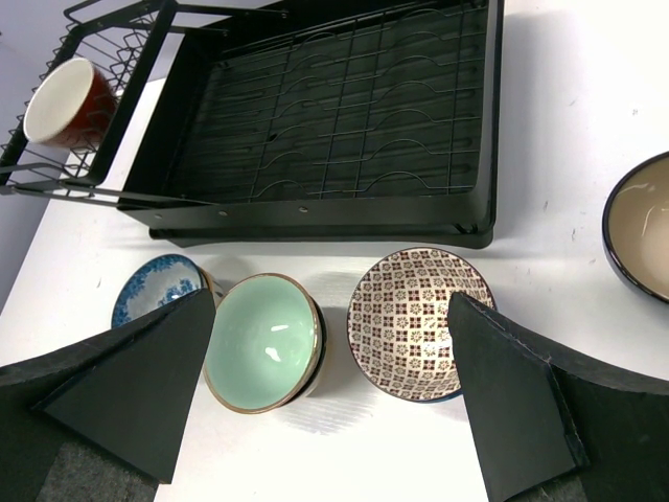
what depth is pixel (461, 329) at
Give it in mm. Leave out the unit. 132
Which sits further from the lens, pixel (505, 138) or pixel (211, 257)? pixel (211, 257)
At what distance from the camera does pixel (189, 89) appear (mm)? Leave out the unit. 579
